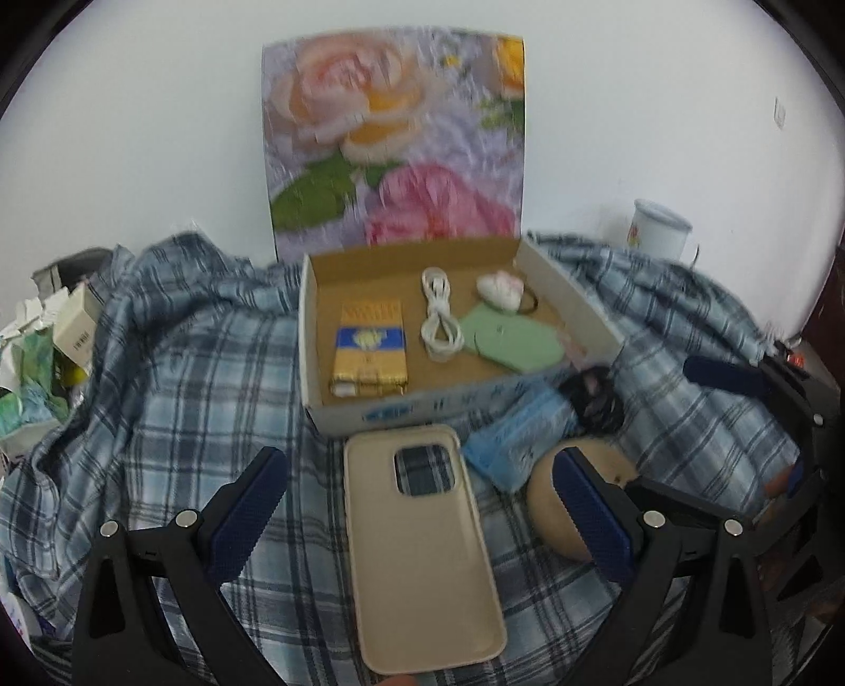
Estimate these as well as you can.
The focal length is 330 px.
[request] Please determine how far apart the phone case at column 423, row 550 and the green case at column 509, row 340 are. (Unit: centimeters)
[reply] Approximately 17.9 centimeters.
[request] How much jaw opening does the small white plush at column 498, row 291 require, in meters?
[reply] Close to 0.047 meters.
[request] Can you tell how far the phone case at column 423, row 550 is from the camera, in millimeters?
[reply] I'd estimate 154 millimeters.
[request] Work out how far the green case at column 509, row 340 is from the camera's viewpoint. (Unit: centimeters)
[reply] Approximately 26.6 centimeters.
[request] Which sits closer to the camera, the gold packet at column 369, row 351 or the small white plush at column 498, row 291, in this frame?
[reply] Should be the gold packet.
